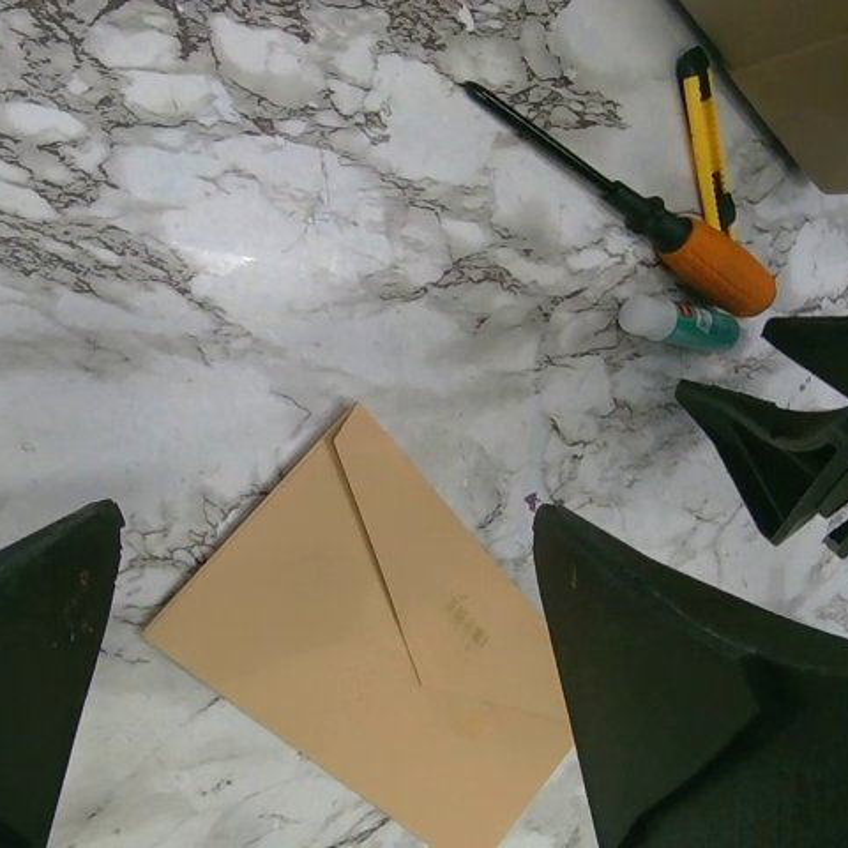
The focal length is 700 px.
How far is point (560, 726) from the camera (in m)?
0.34
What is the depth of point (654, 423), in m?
0.34
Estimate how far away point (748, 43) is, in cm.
29.5
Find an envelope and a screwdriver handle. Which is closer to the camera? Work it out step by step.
Envelope: at (354, 619), depth ≈ 27.3 cm
Screwdriver handle: at (711, 264), depth ≈ 31.1 cm
Depths: 27.3 < 31.1
Closer to the camera: envelope
